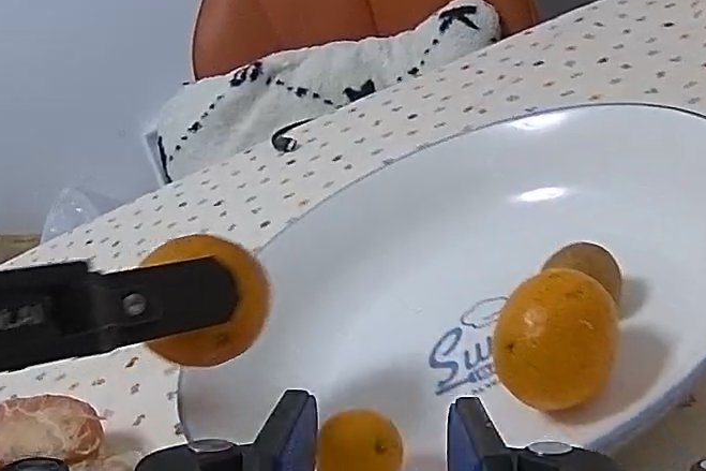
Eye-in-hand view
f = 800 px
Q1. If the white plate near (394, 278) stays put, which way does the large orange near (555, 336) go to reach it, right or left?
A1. Left.

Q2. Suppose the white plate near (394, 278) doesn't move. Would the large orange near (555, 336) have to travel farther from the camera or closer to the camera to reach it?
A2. Farther.

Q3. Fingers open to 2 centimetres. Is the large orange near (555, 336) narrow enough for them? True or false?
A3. False.

